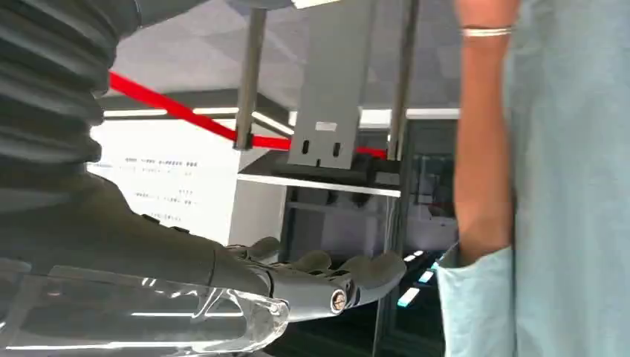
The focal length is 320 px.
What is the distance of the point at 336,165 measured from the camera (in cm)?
100.5

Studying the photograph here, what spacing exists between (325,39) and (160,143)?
2.891m

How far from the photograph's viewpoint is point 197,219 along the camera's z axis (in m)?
3.148

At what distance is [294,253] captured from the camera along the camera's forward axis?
4259 millimetres

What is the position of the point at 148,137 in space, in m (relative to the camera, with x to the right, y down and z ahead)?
(-1.835, -0.474, 3.500)

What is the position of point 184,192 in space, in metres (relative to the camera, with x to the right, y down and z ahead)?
(-1.329, 0.112, 3.248)

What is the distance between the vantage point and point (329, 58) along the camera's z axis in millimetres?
1102

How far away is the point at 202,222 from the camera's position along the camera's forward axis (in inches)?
123.56

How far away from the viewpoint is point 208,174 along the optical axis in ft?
10.678

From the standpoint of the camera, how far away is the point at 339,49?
110.5cm

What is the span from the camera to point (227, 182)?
3.197m

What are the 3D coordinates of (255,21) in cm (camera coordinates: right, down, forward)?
(-28.5, -74.9, 150.5)

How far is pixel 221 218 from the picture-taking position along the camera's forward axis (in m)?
3.117

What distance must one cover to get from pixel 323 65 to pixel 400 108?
0.458 metres
